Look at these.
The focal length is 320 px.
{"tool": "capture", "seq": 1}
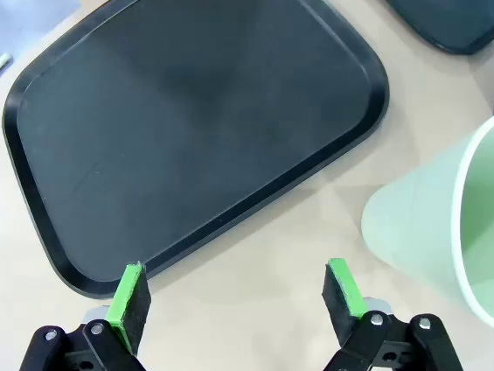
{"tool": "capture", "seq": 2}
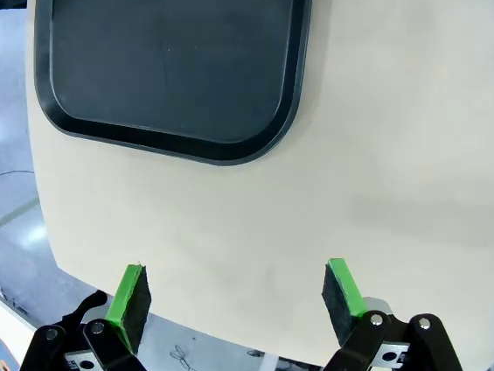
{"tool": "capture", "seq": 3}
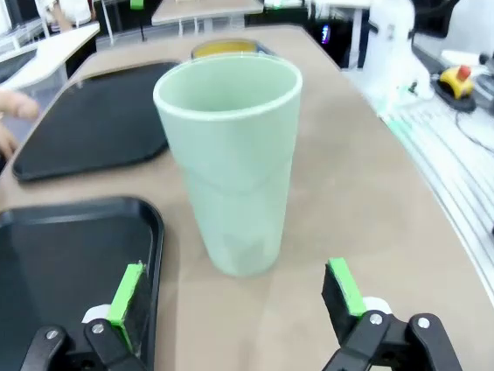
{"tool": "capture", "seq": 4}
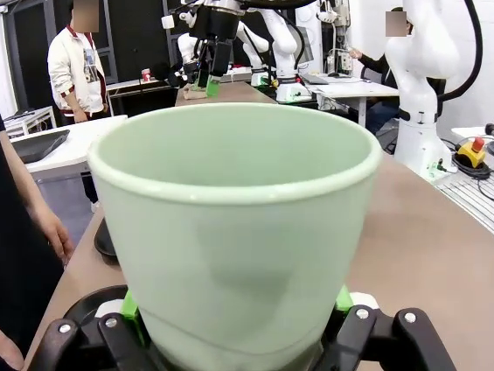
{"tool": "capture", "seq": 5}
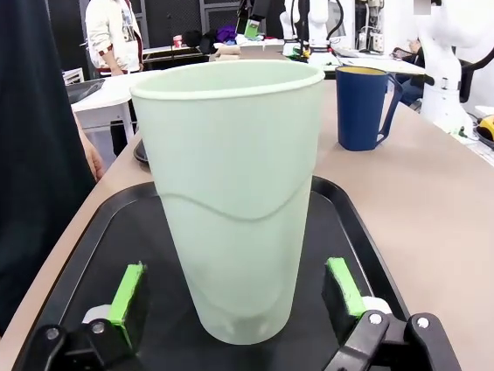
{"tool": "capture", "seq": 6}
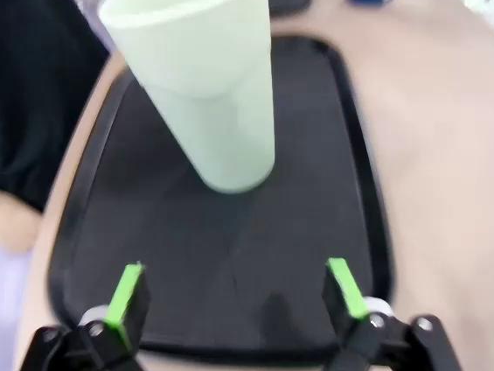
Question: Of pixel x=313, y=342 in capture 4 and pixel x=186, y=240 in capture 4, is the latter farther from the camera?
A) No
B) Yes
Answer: A

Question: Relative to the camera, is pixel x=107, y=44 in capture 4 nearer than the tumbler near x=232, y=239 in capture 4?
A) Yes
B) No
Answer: B

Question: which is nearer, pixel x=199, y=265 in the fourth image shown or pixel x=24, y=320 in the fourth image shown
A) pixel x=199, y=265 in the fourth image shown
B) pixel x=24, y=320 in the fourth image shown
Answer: A

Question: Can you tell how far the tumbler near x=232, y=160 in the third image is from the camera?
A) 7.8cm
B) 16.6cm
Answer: B

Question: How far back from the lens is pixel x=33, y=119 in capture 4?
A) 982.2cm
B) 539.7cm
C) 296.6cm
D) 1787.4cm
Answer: C

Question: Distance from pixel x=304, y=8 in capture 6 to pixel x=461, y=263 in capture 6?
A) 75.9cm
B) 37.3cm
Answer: B

